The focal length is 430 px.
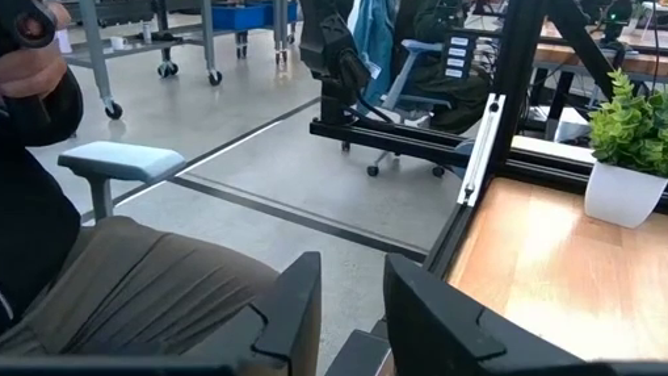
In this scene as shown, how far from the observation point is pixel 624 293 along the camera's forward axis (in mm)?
378

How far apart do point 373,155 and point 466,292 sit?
231.0cm

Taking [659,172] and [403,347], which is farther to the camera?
[659,172]

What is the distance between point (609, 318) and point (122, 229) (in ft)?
2.152

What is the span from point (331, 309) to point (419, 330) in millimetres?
1424

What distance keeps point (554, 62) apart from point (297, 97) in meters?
2.388

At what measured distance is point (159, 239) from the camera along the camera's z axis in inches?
26.94

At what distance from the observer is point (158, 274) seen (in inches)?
25.21

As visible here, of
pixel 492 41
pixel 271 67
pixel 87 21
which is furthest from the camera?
pixel 271 67

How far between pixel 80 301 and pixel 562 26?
70.2 cm

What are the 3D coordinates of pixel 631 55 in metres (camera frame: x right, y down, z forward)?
(1.018, -0.450, 1.497)

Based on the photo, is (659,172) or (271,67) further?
(271,67)

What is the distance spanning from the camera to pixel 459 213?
19.30 inches

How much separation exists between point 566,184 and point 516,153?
0.083m

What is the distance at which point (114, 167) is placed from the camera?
0.695m

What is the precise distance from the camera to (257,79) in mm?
4144

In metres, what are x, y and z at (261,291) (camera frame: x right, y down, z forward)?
(-0.118, 0.167, 0.683)

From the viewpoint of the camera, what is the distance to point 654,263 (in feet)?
1.381

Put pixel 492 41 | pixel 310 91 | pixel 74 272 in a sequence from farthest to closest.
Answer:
1. pixel 310 91
2. pixel 492 41
3. pixel 74 272

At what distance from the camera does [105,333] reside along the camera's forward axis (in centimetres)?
58.3

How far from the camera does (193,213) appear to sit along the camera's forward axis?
6.415 feet

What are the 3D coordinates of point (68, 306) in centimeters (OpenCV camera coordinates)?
(-36.2, 16.2, 55.9)

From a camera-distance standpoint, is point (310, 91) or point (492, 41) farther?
point (310, 91)
